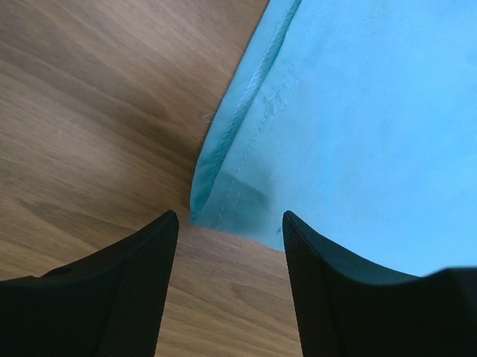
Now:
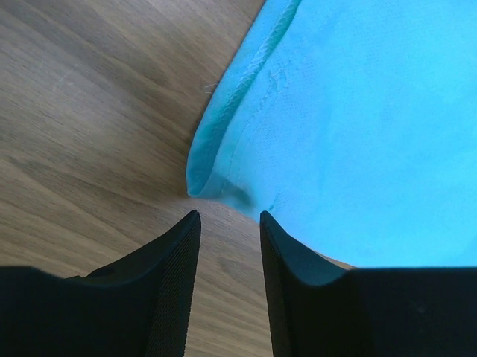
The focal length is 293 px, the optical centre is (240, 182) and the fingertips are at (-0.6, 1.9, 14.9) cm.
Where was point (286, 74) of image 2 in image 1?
[281, 97]
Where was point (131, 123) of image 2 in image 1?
[135, 157]
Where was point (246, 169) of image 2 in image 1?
[249, 194]
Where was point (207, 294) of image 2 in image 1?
[222, 322]
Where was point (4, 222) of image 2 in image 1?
[16, 264]
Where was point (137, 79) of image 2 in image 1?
[138, 116]
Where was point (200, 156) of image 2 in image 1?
[204, 183]
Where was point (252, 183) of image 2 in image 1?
[256, 206]
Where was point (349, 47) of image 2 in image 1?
[340, 66]
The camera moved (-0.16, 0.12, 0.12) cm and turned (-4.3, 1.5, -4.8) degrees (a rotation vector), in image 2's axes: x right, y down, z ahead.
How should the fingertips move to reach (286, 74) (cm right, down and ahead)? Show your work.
Match in image 1: (281, 97)
Lens distortion: small
With the camera's turn undone = (281, 97) rotated by (4.3, -1.5, 4.8) degrees = (282, 77)
Disparity in x = 282 - 286 = -4 px, too small to triangulate
Estimated depth ≈ 14.1 cm
Right of the camera = (x - centre x) · depth / focal length = (286 - 240) · 14.1 / 293 = 2.2 cm
Down from the camera = (y - centre y) · depth / focal length = (74 - 182) · 14.1 / 293 = -5.2 cm
From the fingertips = (right, down, depth) - fingertips = (2.2, -5.2, 14.1) - (-0.6, 1.9, 14.9) = (2.8, -7.1, -0.8) cm
Between the fingers? no
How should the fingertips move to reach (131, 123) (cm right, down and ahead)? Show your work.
Match in image 1: (135, 157)
Lens distortion: small
With the camera's turn undone = (135, 157) rotated by (4.3, -1.5, 4.8) degrees = (129, 125)
Disparity in x = 129 - 131 = -2 px, too small to triangulate
Estimated depth ≈ 13.9 cm
Right of the camera = (x - centre x) · depth / focal length = (131 - 240) · 13.9 / 293 = -5.2 cm
Down from the camera = (y - centre y) · depth / focal length = (123 - 182) · 13.9 / 293 = -2.8 cm
From the fingertips = (right, down, depth) - fingertips = (-5.2, -2.8, 13.9) - (-0.6, 1.9, 14.9) = (-4.6, -4.7, -1.0) cm
Between the fingers? no
